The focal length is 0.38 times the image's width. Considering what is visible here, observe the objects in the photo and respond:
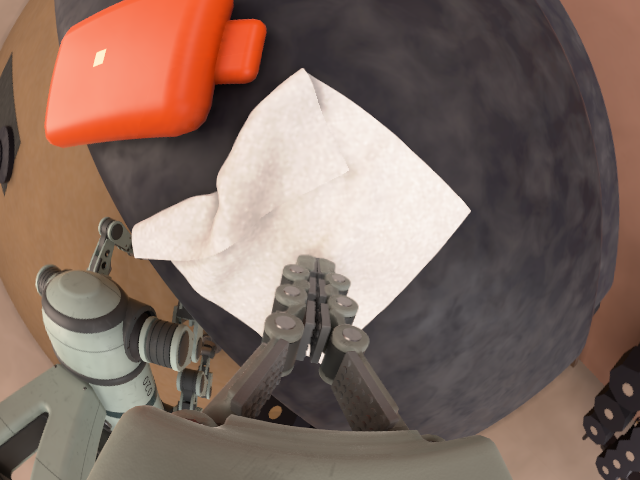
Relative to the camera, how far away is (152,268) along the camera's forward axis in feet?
2.43

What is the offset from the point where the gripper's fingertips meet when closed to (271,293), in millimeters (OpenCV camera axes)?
(-36, 17, 49)

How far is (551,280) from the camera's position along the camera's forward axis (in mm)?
205

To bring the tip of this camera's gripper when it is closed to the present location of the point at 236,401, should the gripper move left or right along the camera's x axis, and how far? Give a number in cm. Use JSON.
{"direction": "left", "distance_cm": 1.7}

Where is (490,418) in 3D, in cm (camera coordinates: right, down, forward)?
(32.6, 34.2, 30.0)

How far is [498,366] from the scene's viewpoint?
0.24 meters

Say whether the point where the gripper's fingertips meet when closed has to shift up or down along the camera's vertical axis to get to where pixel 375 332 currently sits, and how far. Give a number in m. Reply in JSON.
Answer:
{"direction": "down", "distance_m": 0.059}

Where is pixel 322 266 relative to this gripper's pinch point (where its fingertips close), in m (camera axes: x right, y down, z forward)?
(0.006, -0.011, -0.001)

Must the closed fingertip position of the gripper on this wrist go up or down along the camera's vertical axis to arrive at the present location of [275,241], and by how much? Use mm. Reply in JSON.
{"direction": "up", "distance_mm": 25}

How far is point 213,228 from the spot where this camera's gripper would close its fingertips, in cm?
7.6

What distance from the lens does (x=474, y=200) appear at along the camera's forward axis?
0.17m

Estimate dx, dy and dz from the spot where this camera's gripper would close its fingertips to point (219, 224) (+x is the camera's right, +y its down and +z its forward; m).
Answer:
(-0.061, -0.037, 0.004)

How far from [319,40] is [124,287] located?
3.515ft

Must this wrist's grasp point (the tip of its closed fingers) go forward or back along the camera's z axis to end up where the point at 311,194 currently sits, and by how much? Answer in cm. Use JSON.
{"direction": "forward", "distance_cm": 2.5}

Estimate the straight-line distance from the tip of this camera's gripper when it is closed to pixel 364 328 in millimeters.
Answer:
94

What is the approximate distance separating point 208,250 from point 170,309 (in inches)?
33.25

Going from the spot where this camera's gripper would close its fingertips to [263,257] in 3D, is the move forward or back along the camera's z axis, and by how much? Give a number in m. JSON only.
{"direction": "forward", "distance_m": 0.039}

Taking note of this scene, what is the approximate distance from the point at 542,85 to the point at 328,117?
0.23m

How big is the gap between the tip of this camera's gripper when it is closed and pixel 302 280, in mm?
23

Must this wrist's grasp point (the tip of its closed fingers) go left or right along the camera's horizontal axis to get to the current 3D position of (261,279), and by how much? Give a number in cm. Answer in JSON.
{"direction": "left", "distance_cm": 4.3}
